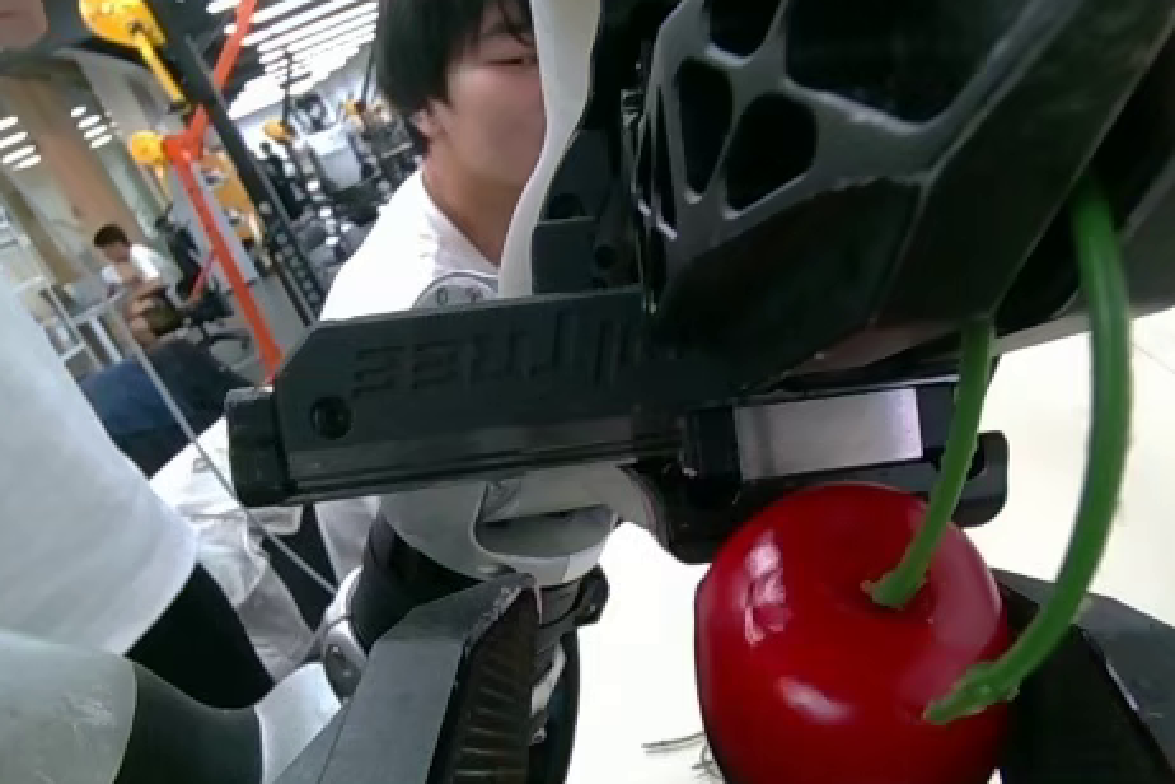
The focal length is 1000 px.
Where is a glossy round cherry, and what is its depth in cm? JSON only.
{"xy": [827, 663], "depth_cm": 7.8}
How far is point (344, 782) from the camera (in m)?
0.061
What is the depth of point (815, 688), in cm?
7.8
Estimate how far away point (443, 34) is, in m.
0.796
